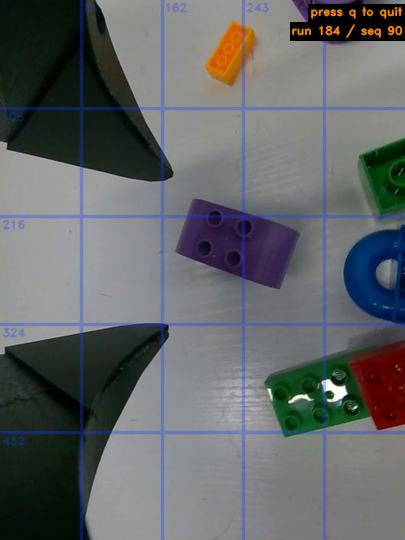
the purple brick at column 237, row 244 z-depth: 17.6 centimeters
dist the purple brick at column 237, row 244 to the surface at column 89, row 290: 12.9 centimeters
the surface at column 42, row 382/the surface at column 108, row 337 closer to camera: the surface at column 42, row 382
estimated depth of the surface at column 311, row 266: 19.9 centimeters
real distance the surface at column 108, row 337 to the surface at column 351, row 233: 14.1 centimeters
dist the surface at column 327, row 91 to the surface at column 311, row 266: 10.2 centimeters
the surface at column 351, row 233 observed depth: 19.2 centimeters
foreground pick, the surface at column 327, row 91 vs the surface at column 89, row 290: the surface at column 327, row 91
